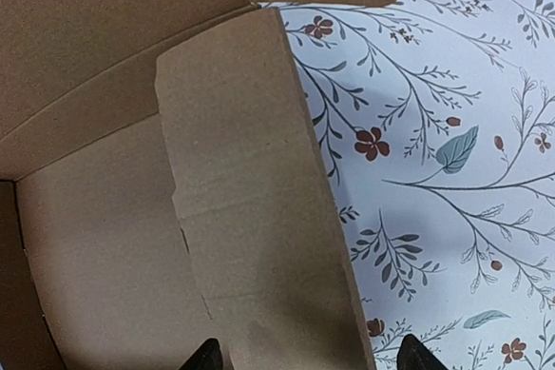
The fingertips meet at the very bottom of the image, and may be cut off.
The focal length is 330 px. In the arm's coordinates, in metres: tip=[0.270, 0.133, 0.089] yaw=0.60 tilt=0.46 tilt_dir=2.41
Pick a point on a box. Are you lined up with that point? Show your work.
Box: pixel (106, 204)
Where the gripper would land: (314, 330)
Offset right in the picture ~ -0.145 m
Offset up in the picture ~ 0.045 m
Picture right, in the arm's axes = (cos(yaw), sin(yaw)) = (cos(0.60), sin(0.60)) = (0.825, 0.565)
Picture up, in the arm's axes = (-sin(yaw), cos(yaw)) = (-0.565, 0.825)
Move = offset right * picture right + offset up * picture up = -0.145 * (0.825, 0.565) + 0.045 * (-0.565, 0.825) = (-0.145, -0.045) m
Target = tip + move = (0.270, 0.133) + (-0.145, -0.045) = (0.125, 0.088) m
Length of the move = sqrt((-0.145)**2 + (-0.045)**2) = 0.152 m
Lined up (within 0.02 m)? 0.152 >= 0.02, so no
